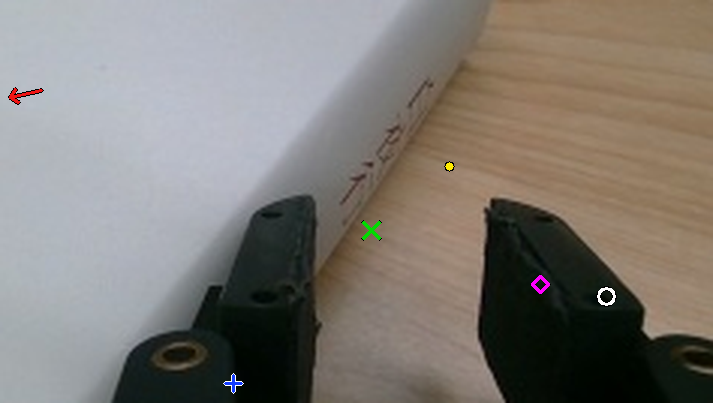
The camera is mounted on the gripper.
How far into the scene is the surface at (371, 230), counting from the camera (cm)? The range from the camera to the surface at (371, 230) is 14.2 centimeters.
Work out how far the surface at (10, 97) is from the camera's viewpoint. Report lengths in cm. The surface at (10, 97) has a depth from the camera of 10.4 centimeters.
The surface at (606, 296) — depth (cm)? In this image, the depth of the surface at (606, 296) is roughly 7.3 centimeters.
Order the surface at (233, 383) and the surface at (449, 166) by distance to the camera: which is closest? Of the surface at (233, 383) and the surface at (449, 166), the camera is closer to the surface at (233, 383).
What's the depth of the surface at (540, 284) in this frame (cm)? The range from the camera to the surface at (540, 284) is 7.8 centimeters.
